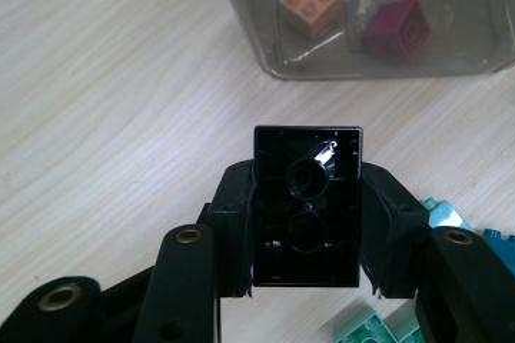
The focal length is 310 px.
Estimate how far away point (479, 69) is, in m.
0.231
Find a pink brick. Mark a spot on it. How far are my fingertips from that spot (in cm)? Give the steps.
Where the fingertips would meet: at (303, 192), depth ≈ 11.4 cm
Pink brick: at (309, 15), depth ≈ 24.4 cm
Ahead = object depth − fingertip depth = 24.4 − 11.4 = 13.0 cm
Right of the fingertips ≈ 1.6 cm
Down from the fingertips ≈ -13.1 cm
Straight-line distance = √(ahead² + right² + down²) = √(13.0² + 1.6² + (-13.1)²) = 18.5 cm
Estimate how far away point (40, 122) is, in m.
0.252
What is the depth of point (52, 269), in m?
0.229
